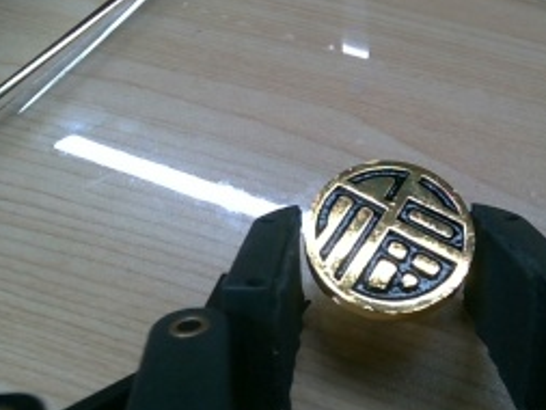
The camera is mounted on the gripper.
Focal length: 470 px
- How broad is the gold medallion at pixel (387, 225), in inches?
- About 1.2 in
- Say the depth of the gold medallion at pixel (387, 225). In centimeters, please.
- About 8.5 cm
